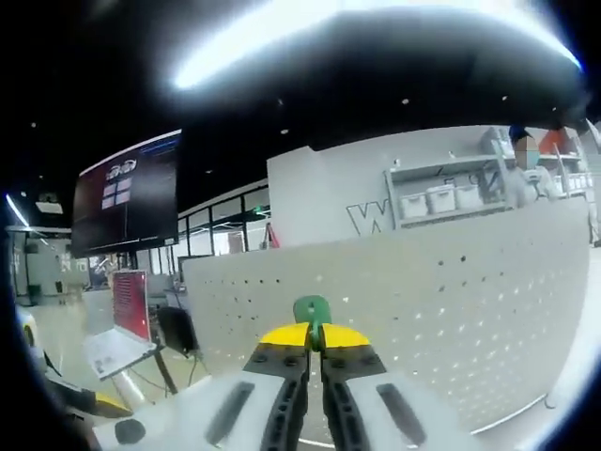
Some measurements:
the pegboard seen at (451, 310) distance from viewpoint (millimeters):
157
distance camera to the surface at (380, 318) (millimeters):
185
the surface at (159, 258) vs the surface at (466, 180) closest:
surface at (466, 180)
